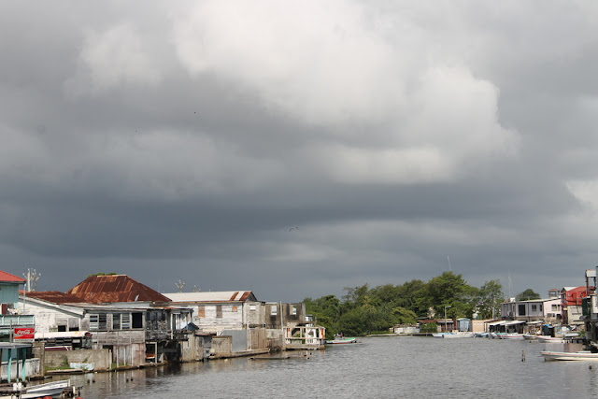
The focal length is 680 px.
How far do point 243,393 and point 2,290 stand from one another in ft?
83.7

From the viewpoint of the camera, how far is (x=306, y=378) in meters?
78.7

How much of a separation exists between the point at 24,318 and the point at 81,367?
47.5 ft

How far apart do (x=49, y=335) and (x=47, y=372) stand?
6.61 metres

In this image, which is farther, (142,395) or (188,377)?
(188,377)

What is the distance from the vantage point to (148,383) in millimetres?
71938

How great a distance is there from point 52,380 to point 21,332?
25.4 feet

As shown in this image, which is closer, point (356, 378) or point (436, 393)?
point (436, 393)

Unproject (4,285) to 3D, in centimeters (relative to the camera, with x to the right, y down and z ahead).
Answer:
(-2876, 839, 6650)

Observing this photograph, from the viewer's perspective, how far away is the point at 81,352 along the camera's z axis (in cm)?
7850

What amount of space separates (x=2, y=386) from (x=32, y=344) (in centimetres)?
1221

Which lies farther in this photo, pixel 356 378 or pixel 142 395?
pixel 356 378

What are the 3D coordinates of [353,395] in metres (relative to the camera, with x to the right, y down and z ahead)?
(5.24, 18.82, 65.38)

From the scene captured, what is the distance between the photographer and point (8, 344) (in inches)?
2333

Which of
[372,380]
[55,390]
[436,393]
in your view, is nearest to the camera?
[55,390]

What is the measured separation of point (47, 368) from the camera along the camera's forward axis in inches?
2933

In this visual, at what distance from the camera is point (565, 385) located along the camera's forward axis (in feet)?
226

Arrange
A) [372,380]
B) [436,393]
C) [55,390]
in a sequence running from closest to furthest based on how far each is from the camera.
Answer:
1. [55,390]
2. [436,393]
3. [372,380]

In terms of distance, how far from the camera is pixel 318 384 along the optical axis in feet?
241

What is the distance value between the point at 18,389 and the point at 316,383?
33.1m

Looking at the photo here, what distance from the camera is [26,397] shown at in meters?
50.6

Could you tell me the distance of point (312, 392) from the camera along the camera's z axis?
66625 mm

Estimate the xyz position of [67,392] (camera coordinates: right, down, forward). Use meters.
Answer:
(-19.34, 16.17, 57.00)
